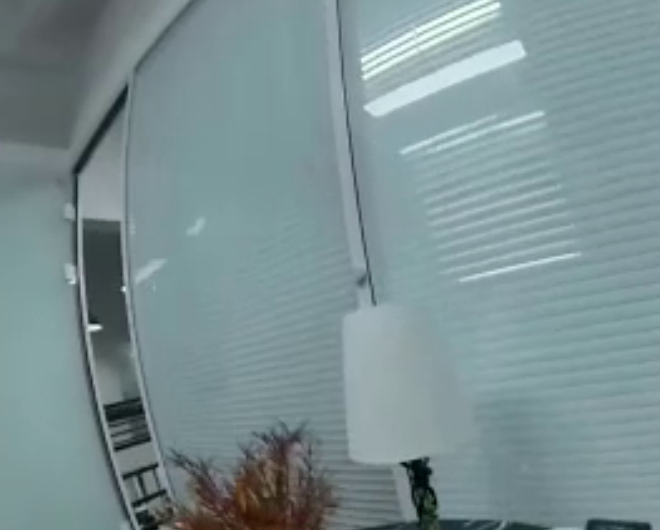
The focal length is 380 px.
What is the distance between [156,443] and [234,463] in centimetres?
48.3

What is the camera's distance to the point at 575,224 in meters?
0.454

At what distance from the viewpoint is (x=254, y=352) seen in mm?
915

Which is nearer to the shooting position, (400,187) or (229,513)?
(229,513)

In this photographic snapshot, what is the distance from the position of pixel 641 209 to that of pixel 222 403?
3.384 feet

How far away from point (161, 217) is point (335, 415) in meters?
0.854

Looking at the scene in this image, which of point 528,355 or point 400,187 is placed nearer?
point 528,355

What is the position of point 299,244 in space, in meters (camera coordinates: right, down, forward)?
(-0.062, -0.041, 0.827)

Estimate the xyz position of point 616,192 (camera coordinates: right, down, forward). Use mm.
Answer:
(369, -119, 418)

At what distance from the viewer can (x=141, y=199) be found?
1.368 m

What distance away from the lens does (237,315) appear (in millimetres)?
962

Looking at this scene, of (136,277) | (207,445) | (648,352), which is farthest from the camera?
(136,277)

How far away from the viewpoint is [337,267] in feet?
2.480

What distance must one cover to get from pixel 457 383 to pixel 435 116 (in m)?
0.455

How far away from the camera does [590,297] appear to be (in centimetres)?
42.9

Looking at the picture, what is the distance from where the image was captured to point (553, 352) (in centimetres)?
45.9

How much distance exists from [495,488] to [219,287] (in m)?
0.797

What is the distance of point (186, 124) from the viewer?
47.07 inches

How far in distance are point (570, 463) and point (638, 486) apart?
10.8cm

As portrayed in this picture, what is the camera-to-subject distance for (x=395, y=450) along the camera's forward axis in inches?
14.52

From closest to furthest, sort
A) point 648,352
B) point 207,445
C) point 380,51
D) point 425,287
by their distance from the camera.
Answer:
point 648,352
point 425,287
point 380,51
point 207,445

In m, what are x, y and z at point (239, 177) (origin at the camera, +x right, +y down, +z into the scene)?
(-0.221, -0.211, 0.984)

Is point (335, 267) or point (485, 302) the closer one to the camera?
point (485, 302)
